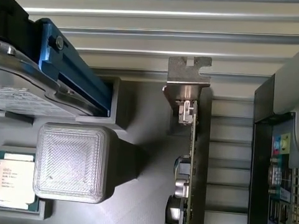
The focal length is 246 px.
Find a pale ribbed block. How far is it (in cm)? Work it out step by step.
Pixel: (74, 160)
Opposite edges: (84, 202), (92, 125)
Apparent span = √((92 − 84)² + (202 − 125)²) = 77 px
Real span ≈ 2.8 cm
Distance = focal length × real span ÷ apparent span = 246 × 2.8 ÷ 77 = 8.9 cm
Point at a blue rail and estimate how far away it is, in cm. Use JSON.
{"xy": [74, 65], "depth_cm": 12.5}
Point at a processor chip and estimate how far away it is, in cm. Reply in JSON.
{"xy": [14, 179], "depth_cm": 22.4}
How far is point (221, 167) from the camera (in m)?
0.226
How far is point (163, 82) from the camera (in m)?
0.232
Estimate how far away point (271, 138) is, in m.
0.205
